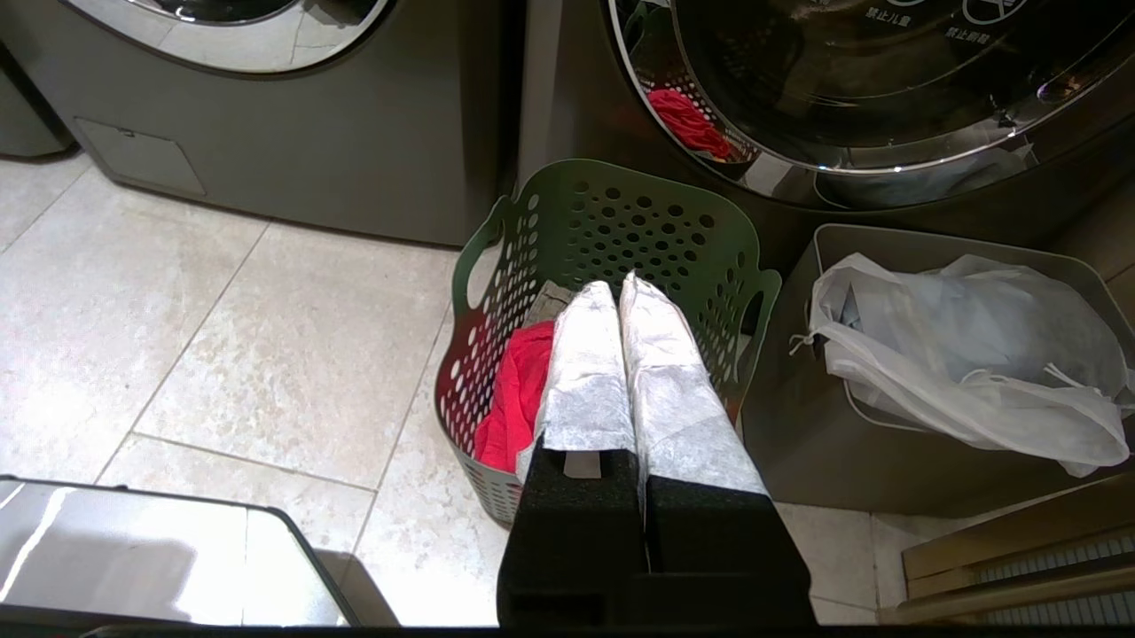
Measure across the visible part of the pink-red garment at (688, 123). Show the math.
Actual size ≈ 10.8 cm
Edges: (657, 89), (720, 159)
Apparent size = √((720 − 657)² + (159 − 89)²) = 94 px
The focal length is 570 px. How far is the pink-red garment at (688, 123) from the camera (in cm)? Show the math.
Distance from the camera = focal length × actual size ÷ apparent size = 570 × 10.8 ÷ 94 = 65.5 cm
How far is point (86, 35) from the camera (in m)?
0.692
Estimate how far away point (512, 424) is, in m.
0.653
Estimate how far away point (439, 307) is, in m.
0.892
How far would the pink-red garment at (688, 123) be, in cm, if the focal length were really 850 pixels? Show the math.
Distance from the camera = focal length × actual size ÷ apparent size = 850 × 10.8 ÷ 94 = 97.7 cm
